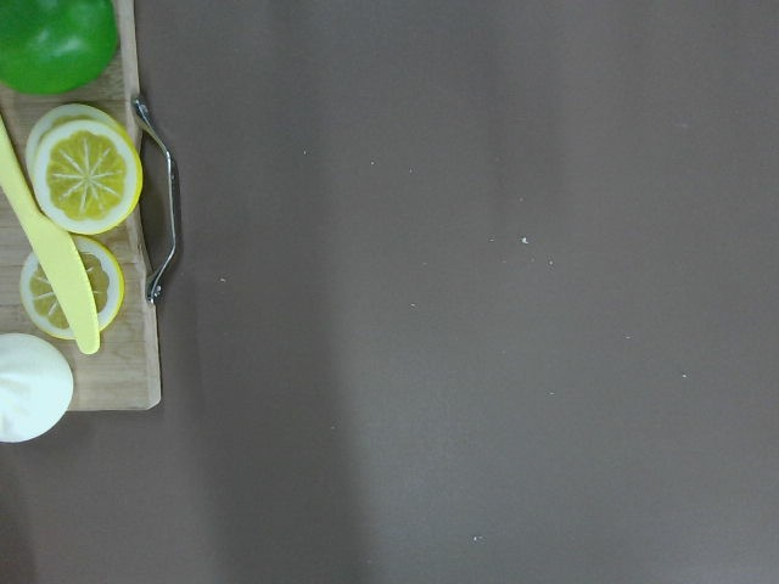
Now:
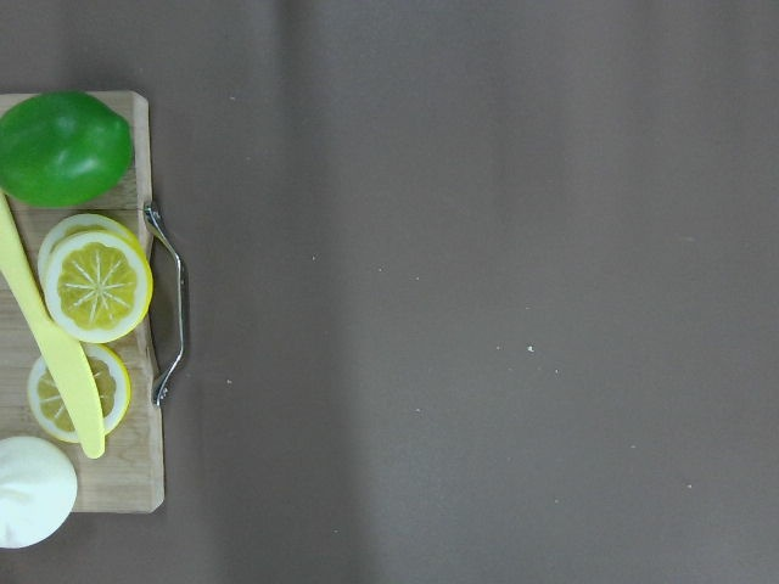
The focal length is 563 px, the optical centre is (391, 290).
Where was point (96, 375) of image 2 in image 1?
[89, 270]
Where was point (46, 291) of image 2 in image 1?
[35, 182]
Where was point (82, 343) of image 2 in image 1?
[72, 235]
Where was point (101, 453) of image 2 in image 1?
[96, 349]
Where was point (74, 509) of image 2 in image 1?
[71, 407]
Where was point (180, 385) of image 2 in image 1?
[174, 284]
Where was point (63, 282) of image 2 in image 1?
[52, 173]
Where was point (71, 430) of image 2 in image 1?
[65, 326]
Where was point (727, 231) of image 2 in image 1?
[723, 116]
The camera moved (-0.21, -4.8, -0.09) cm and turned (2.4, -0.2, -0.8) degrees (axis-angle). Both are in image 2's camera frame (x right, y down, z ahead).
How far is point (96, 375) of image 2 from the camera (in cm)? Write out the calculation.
In image 1: (89, 270)
Lens distortion: small
Corrected for the turn = (89, 270) rotated by (-2.4, 0.2, 0.8) degrees = (92, 289)
Shift in y = 289 - 375 = -86 px
Pixels from centre = 289 - 290 = -1 px
Depth = (focal length * move down - pixels from centre * move ahead) / shift = (563 * (-4.8) - (-1) * (-0.09)) / (-86) = (-2702.4 - 0.09) / (-86) = -2702.49 / (-86) = 31.4 cm
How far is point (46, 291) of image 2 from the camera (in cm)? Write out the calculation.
In image 1: (35, 182)
Lens distortion: small
Corrected for the turn = (35, 182) rotated by (-2.4, 0.2, 0.8) degrees = (42, 202)
Shift in y = 202 - 291 = -89 px
Pixels from centre = 202 - 290 = -88 px
Depth = (focal length * move down - pixels from centre * move ahead) / shift = (563 * (-4.8) - (-88) * (-0.09)) / (-89) = (-2702.4 - 7.92) / (-89) = -2710.32 / (-89) = 30.5 cm
